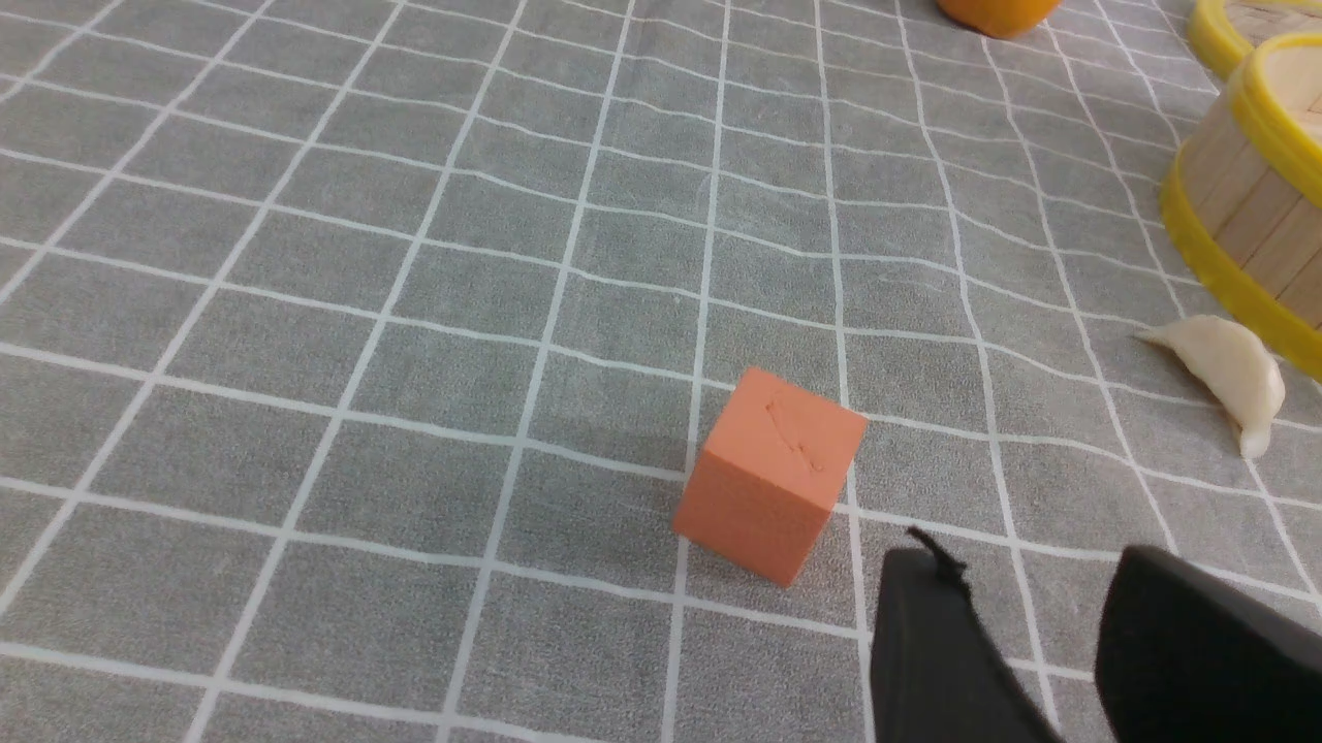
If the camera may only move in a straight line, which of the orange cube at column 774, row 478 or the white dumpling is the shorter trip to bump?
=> the orange cube
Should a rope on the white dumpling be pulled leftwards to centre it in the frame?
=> yes
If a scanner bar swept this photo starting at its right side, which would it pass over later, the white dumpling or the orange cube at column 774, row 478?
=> the orange cube
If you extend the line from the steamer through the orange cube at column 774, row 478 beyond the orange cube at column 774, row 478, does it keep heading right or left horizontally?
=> left
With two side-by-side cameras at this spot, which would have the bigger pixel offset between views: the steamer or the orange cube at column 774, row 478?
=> the orange cube
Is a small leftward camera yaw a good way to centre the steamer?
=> no
